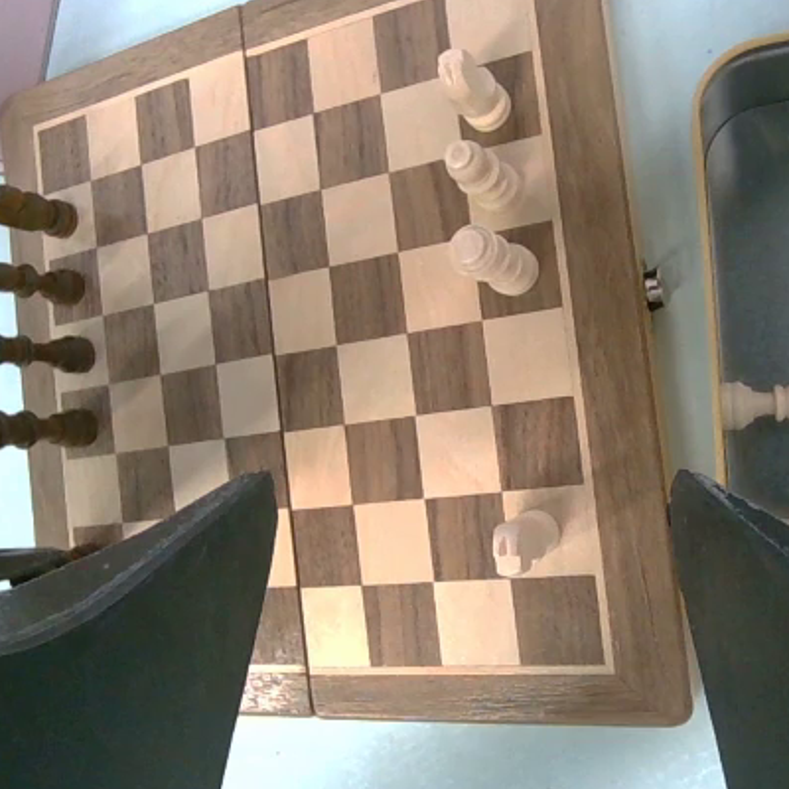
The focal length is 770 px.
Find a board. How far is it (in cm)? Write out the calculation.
Location: (277, 312)
Edge pixels: (295, 31), (375, 716)
Size in pixels = √((375 - 295)² + (716 - 31)²) = 690 px
Physical size ≈ 26.5 cm
Depth = focal length · physical size / size in pixels = 770 · 26.5 / 690 = 29.6 cm
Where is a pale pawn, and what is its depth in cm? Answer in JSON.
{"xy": [474, 91], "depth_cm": 24.4}
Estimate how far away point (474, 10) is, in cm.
27.4
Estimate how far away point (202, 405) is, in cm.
31.5
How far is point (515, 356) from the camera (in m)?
0.268
